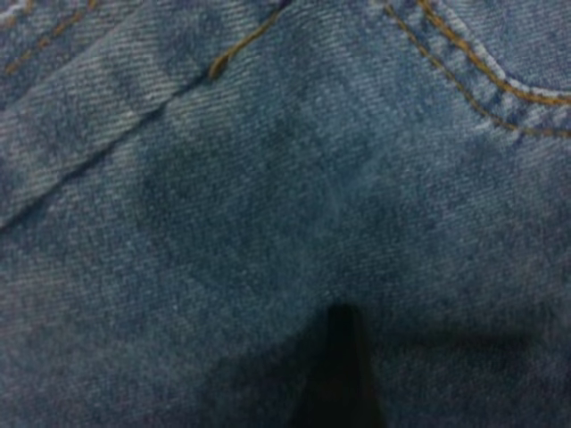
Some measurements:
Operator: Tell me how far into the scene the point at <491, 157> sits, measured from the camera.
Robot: Roughly 122 millimeters
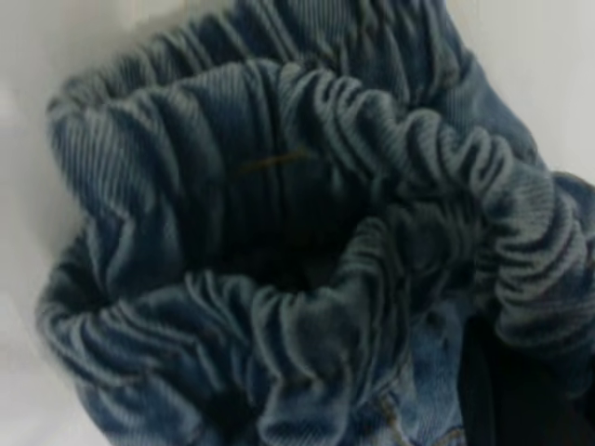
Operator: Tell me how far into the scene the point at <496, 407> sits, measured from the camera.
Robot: Roughly 89 millimeters
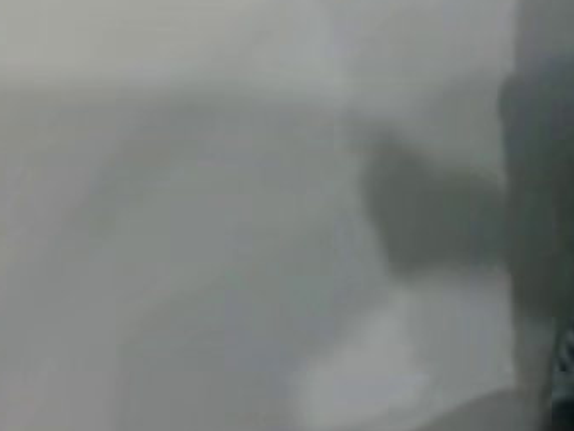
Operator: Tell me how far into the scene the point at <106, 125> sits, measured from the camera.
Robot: Roughly 202 millimeters
